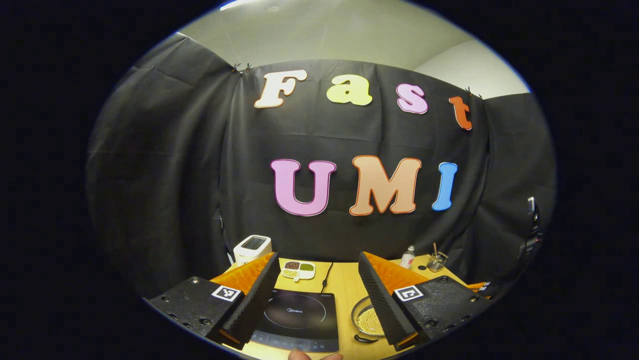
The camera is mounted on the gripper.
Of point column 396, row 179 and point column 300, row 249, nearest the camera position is point column 396, row 179.
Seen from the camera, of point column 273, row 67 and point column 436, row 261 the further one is point column 273, row 67.
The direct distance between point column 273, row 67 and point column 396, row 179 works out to 96.3 centimetres.
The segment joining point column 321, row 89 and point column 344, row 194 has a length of 58.2 centimetres.
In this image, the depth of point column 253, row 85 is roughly 69.7 centimetres.
